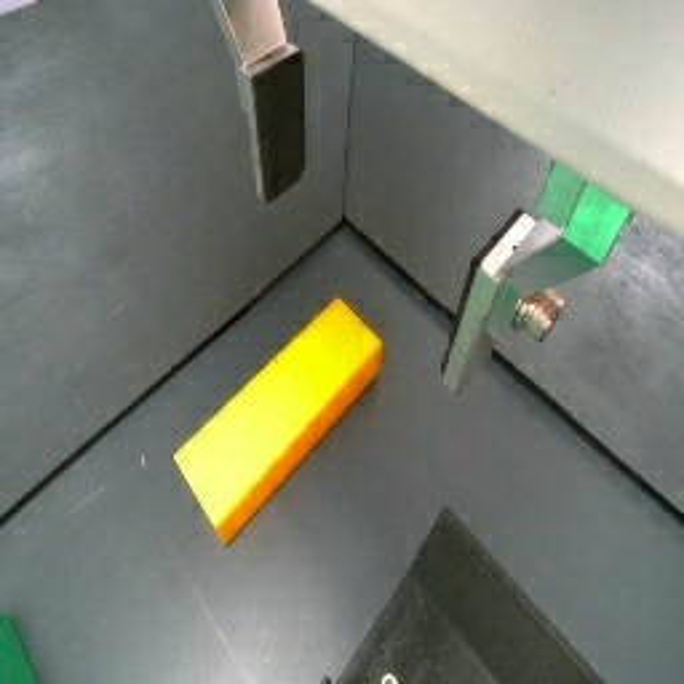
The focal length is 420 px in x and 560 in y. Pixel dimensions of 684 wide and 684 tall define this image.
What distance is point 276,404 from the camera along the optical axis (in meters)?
0.29

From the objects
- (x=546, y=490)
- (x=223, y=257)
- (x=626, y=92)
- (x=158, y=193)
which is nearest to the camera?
(x=626, y=92)

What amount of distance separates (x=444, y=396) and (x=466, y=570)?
0.11m

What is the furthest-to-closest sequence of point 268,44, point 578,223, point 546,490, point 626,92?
point 546,490 > point 268,44 > point 578,223 > point 626,92

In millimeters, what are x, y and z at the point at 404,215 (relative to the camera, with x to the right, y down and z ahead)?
(64, -88, 376)

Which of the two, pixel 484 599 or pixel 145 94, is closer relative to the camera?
pixel 484 599

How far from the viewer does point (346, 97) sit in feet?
1.32

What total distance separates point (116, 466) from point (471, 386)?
27.3 cm

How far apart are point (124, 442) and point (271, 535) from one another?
0.13 metres

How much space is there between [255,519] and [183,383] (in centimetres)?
10.6

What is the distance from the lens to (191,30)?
1.067 ft

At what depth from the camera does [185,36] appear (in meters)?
0.32

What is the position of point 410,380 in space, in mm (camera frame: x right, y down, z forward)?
(61, 22, 335)

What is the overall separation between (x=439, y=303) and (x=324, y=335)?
0.11 meters

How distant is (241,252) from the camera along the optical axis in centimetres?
35.7

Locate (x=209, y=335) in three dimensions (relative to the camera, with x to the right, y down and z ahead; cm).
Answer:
(-10.3, -0.6, 34.7)

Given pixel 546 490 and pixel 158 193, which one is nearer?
pixel 546 490

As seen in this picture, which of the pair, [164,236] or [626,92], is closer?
[626,92]

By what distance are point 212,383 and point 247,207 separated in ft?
0.38

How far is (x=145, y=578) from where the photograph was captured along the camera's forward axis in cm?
26.8

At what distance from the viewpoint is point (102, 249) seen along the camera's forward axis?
0.30 metres

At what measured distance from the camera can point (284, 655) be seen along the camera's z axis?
248 millimetres

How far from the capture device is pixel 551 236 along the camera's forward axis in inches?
3.76
